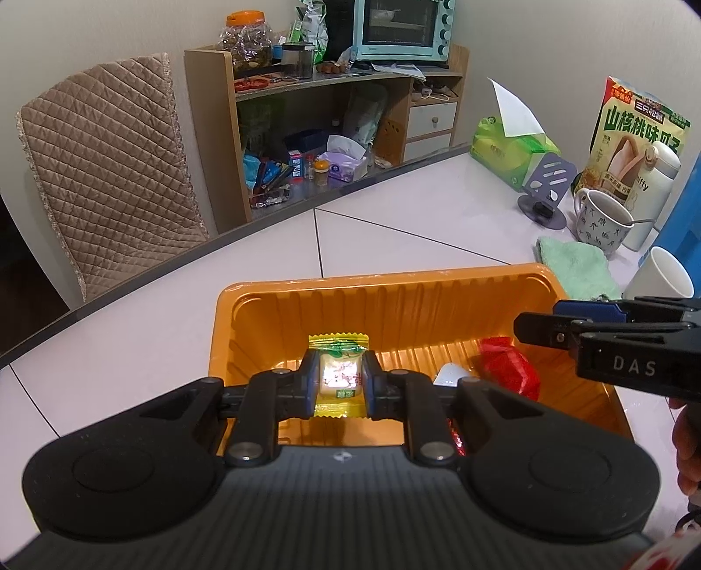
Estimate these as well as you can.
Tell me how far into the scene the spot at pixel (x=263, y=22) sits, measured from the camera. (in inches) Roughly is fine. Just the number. 28
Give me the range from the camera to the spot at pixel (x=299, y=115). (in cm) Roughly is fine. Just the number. 115
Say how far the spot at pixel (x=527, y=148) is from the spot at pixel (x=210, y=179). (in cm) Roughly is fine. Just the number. 99
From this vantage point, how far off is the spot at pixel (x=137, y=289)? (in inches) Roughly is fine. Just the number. 12
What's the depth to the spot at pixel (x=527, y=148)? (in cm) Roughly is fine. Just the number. 43
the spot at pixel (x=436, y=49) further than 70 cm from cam Yep
